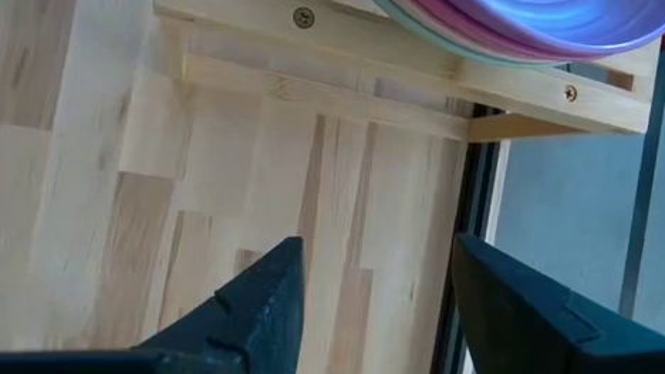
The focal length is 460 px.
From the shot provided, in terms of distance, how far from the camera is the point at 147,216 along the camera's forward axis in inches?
12.98

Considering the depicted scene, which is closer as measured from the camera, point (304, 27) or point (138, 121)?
point (304, 27)

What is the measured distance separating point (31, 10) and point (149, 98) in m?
0.090

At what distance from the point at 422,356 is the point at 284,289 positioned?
36.6cm

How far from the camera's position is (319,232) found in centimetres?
37.1

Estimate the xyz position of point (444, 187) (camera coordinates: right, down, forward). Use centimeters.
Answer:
(9.8, 0.0, 40.4)

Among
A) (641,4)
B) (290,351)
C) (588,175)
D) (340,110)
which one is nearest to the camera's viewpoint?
(290,351)

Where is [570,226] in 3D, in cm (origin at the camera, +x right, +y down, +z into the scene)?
(82.3, 13.7, 157.7)

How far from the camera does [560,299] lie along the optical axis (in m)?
0.073

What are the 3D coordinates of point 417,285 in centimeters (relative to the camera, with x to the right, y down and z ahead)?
(7.4, 8.5, 40.2)

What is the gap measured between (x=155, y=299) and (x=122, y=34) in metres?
0.189

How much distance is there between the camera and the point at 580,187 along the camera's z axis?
1.580 m

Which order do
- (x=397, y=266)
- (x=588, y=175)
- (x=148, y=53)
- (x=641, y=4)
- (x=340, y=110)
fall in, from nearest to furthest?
1. (x=641, y=4)
2. (x=148, y=53)
3. (x=340, y=110)
4. (x=397, y=266)
5. (x=588, y=175)

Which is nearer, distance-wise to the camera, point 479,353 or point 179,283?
point 479,353

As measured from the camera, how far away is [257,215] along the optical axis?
35.4 centimetres

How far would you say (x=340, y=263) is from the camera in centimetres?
37.8

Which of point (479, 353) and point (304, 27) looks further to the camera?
point (304, 27)

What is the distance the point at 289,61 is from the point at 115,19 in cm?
12.4

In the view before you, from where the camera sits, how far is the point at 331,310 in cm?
37.8

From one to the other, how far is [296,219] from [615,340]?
31.1cm

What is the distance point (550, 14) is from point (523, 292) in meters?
0.126

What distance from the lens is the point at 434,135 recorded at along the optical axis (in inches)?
15.60

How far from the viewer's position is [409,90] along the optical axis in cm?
38.6
